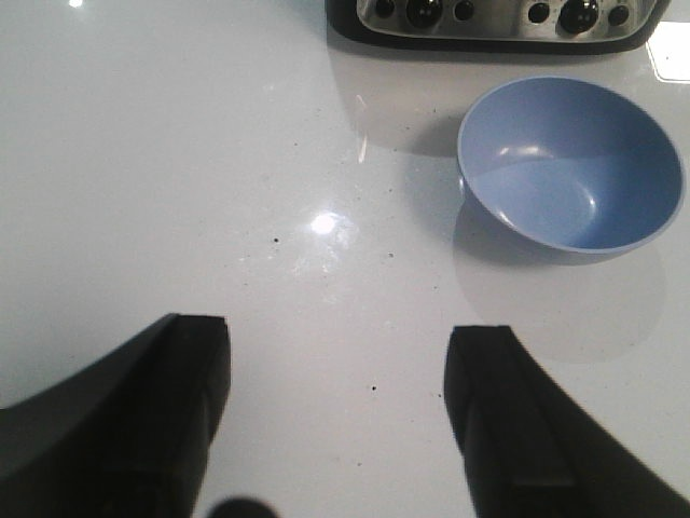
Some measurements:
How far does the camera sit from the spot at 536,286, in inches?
13.5
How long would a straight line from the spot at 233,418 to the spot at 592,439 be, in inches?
10.1
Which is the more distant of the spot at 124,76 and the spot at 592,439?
spot at 124,76
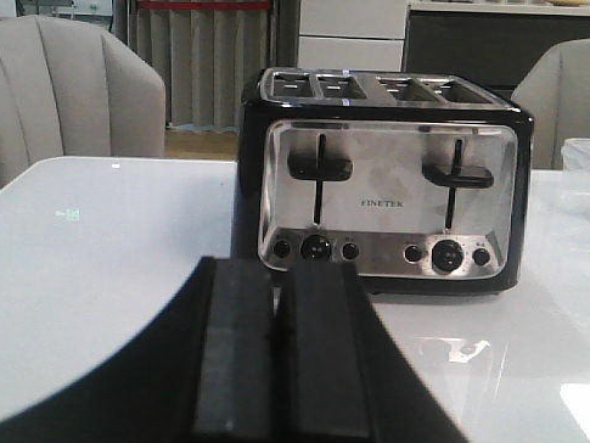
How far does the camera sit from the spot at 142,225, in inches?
27.2
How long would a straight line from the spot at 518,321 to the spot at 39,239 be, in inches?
19.1
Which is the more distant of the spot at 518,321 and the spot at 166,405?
spot at 518,321
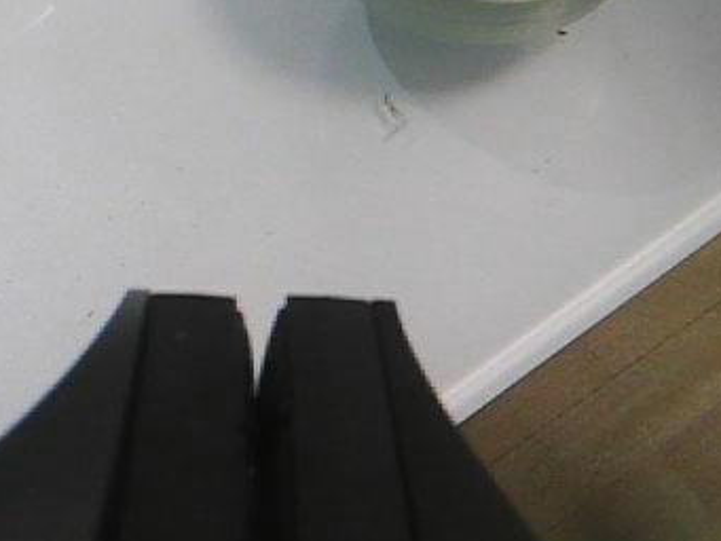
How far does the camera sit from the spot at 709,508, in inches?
44.4
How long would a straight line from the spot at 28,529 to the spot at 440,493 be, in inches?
1.2
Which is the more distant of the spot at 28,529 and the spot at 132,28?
spot at 132,28
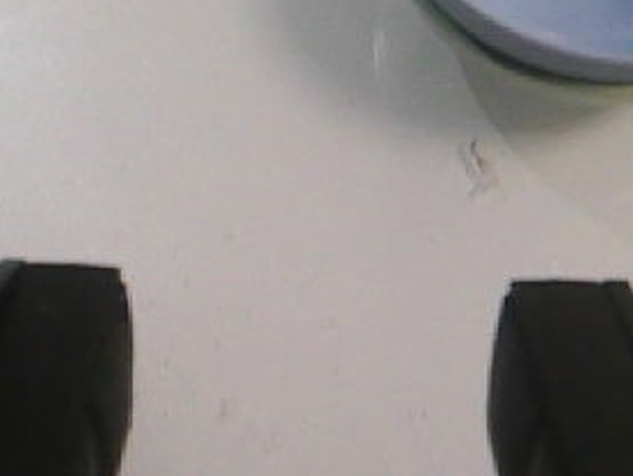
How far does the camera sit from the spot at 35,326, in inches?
4.2
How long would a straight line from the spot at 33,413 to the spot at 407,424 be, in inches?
9.7
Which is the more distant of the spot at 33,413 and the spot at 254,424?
spot at 254,424
